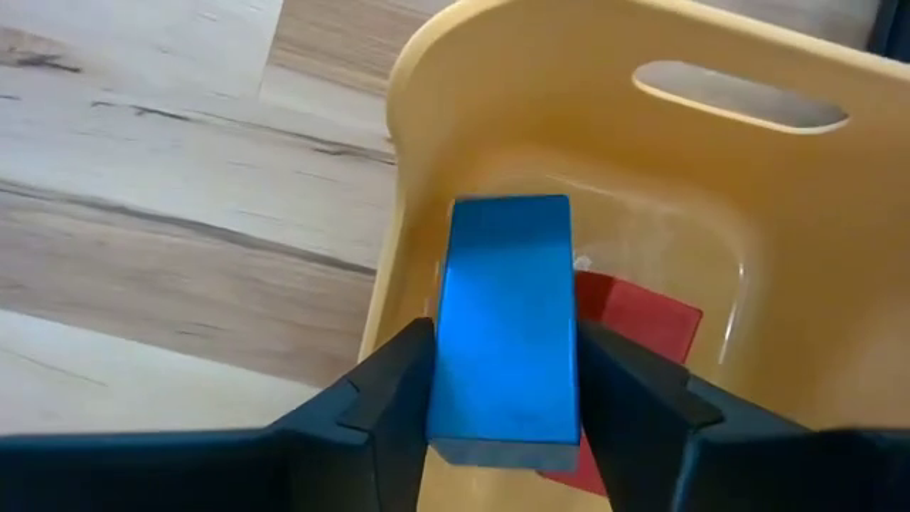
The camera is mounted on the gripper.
Input: Using the camera on my hand, how far up or down is the yellow bin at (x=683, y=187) from where I point?
Output: 0.9 inches up.
Input: Estimate the sideways and vertical offset of the blue block from the gripper's line of sight.
Output: 0.1 inches left and 0.3 inches up.
Input: Question for the scene: gripper goes 0.89 inches ahead in its facing direction — is the yellow bin still beyond it?
Output: Yes.
Input: Does the yellow bin lie on the left-hand or right-hand side of the gripper?
Output: Right.
